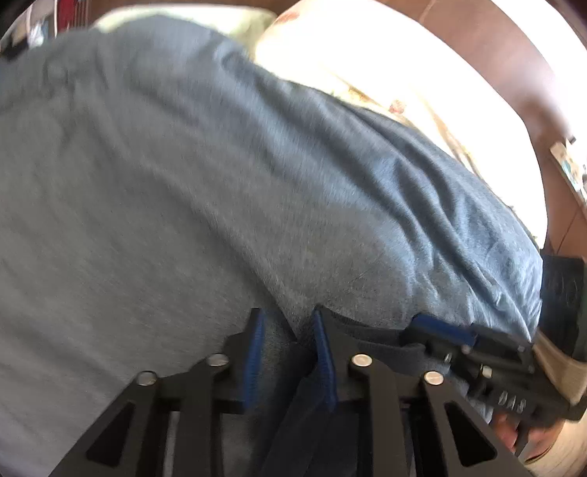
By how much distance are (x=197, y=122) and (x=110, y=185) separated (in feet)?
0.298

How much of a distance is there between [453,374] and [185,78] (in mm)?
320

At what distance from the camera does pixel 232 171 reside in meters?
0.172

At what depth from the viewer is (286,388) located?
0.383 feet

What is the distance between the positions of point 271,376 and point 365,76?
32.1 cm

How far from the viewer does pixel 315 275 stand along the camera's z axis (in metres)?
0.157

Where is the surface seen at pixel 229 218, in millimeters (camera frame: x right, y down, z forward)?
(-41, -13, 150)

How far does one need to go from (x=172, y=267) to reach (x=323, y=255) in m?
0.100

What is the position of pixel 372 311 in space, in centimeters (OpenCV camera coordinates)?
(5.7, 5.2, 16.0)

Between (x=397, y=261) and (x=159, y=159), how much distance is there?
206 mm

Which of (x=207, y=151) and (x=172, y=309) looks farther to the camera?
(x=207, y=151)

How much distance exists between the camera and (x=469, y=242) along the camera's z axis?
8.48 inches

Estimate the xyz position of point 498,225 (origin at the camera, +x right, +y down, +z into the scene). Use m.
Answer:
(0.256, -0.022, 0.220)

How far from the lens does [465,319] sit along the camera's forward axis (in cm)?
18.6

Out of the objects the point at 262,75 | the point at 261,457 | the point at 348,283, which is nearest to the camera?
the point at 261,457

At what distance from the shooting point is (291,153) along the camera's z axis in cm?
20.0

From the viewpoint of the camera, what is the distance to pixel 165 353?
0.342 ft

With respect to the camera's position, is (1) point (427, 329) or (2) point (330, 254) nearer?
(1) point (427, 329)

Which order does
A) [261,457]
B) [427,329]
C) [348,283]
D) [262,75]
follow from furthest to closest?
[262,75], [348,283], [427,329], [261,457]

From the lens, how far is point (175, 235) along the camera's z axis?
135 mm

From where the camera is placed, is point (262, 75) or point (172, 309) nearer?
point (172, 309)

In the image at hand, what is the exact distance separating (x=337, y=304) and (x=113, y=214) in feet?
0.535

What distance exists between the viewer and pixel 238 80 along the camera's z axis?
0.662 ft
